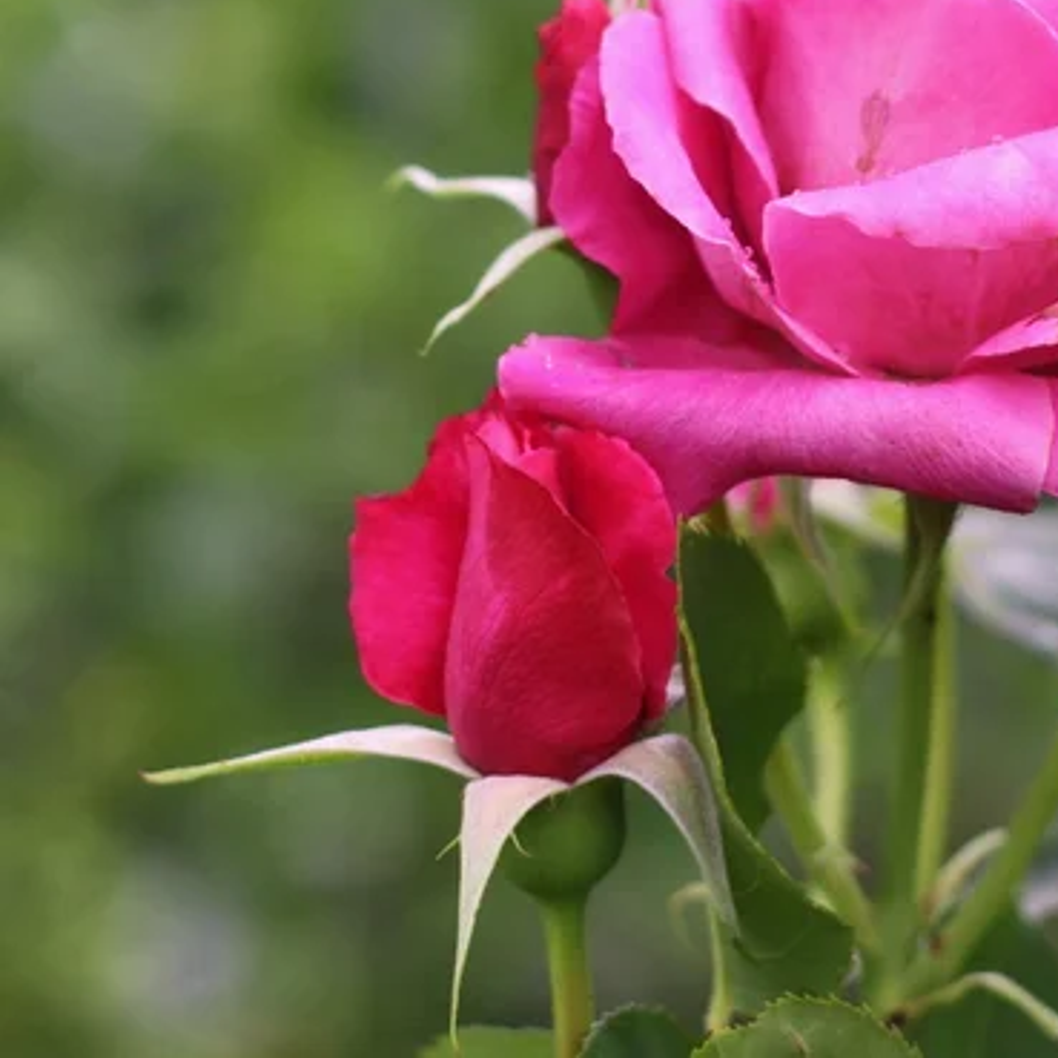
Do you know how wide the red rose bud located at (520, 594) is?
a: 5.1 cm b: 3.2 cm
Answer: b
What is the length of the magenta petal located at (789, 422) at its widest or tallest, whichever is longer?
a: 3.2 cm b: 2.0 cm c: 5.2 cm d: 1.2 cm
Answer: c
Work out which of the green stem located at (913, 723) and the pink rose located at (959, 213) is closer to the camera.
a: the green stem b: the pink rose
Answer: b
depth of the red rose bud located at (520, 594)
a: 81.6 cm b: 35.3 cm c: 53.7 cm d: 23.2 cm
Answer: b
